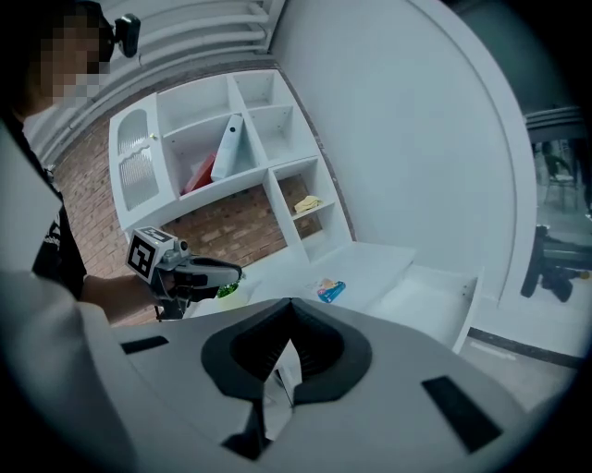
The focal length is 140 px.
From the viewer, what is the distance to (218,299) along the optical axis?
515 mm

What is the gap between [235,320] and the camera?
0.067 m

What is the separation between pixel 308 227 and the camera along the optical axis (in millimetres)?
994

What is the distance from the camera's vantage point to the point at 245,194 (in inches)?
32.92

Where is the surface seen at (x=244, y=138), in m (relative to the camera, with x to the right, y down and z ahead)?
(-0.258, -0.499, 0.642)

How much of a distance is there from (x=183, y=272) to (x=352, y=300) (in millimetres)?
406

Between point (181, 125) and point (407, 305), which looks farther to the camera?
point (181, 125)

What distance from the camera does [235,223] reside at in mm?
825

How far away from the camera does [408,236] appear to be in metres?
0.697

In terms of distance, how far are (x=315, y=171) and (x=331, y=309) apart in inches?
29.64

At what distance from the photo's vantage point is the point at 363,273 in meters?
0.451

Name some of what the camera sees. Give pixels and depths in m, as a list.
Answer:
- packet [331,290]: 0.413 m

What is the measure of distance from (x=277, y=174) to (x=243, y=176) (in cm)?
17.9

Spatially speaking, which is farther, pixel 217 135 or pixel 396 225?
pixel 396 225

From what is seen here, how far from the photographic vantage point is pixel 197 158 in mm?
665

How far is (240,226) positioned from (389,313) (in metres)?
0.851

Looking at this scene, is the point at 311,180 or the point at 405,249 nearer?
the point at 405,249

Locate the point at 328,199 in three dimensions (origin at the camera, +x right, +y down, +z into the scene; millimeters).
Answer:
(194, -177, 735)
